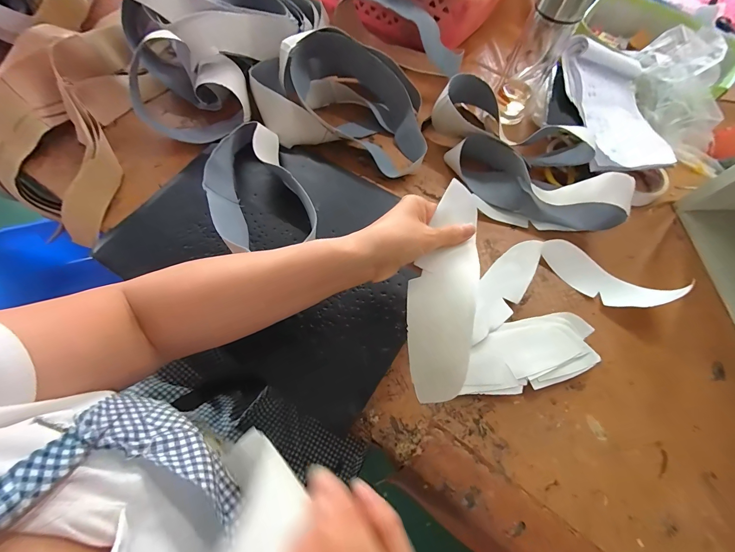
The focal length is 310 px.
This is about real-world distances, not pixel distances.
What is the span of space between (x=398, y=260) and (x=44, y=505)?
0.269 meters

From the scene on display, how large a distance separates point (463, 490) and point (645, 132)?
586mm

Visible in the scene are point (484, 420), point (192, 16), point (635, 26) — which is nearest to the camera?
point (484, 420)

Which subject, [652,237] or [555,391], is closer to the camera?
[555,391]

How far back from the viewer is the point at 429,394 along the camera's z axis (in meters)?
0.315

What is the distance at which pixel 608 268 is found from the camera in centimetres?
46.9

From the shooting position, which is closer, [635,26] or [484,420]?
[484,420]

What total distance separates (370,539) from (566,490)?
1.075 feet

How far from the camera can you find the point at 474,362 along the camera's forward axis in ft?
1.274

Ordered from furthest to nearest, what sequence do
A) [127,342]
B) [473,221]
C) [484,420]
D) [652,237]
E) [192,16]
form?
[652,237]
[192,16]
[484,420]
[473,221]
[127,342]

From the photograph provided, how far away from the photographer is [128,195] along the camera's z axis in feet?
1.534

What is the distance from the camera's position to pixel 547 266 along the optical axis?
1.502ft

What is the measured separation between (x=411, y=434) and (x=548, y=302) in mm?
268

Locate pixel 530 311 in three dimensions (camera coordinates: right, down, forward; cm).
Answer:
(22.9, 5.0, 43.6)

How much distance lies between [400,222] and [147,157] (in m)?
0.453

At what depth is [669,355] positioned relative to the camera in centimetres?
41.6

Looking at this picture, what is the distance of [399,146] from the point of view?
0.538 meters

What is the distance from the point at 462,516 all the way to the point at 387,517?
0.257 meters

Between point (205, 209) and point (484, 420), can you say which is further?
point (205, 209)

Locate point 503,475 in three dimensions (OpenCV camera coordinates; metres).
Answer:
(0.155, 0.227, 0.352)

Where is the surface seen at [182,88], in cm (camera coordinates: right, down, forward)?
(-32.5, -32.8, 54.3)

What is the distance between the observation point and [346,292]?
410 millimetres

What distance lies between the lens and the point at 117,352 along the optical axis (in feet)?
0.851
